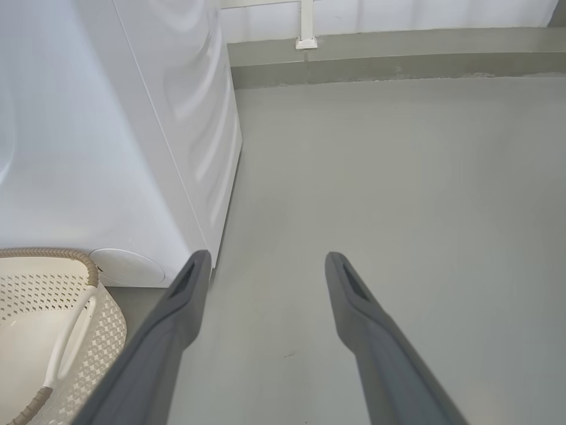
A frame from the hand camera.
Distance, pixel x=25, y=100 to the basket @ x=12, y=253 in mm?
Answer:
274mm
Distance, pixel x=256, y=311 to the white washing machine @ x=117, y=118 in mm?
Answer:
315mm
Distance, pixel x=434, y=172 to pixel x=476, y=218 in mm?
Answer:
130mm
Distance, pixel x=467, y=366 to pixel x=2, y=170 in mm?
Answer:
569mm
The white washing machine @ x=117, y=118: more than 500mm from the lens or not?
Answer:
No
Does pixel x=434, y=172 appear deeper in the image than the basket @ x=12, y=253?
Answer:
Yes
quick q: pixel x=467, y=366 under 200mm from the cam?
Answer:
No
